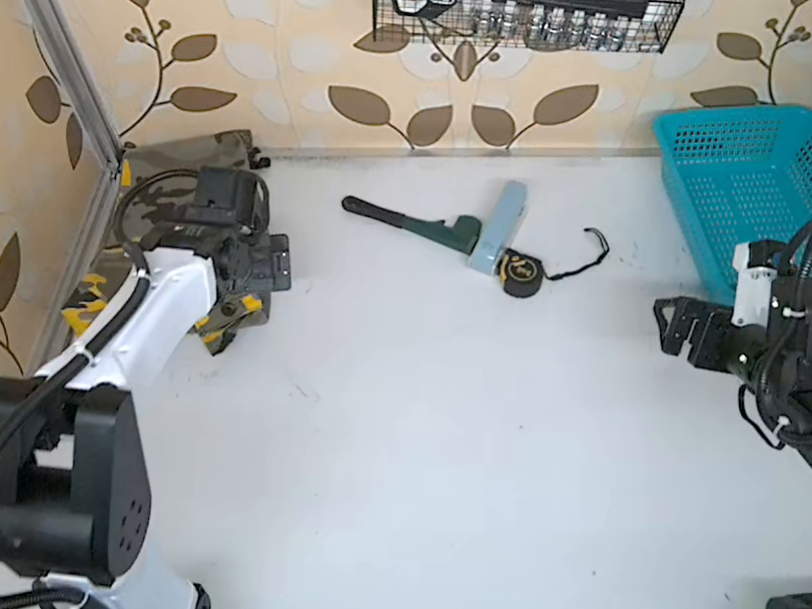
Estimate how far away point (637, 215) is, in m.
1.146
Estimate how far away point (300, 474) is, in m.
1.145
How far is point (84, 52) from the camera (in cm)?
111.9
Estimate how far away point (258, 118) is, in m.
1.209
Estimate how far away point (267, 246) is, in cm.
84.6
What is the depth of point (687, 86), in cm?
117.3
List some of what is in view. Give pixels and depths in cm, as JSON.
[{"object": "small black tape measure", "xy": [520, 274], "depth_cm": 103.9}]
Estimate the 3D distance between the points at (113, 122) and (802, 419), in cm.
109.8
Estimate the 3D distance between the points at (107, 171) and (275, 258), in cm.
56.3
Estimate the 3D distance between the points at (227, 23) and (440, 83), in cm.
33.0
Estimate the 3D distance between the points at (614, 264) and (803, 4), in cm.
45.5
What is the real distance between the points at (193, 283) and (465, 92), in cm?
66.9
